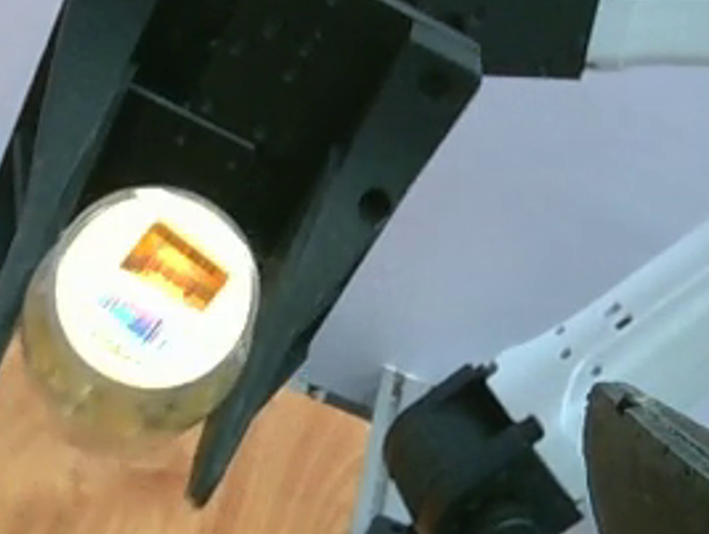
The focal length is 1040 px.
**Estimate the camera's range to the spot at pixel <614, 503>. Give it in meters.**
0.137

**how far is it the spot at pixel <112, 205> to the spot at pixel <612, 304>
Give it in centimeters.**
33.9

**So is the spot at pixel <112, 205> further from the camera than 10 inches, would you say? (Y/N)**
N

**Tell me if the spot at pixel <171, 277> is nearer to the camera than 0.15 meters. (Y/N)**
N

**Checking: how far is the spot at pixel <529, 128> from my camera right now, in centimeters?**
75.9

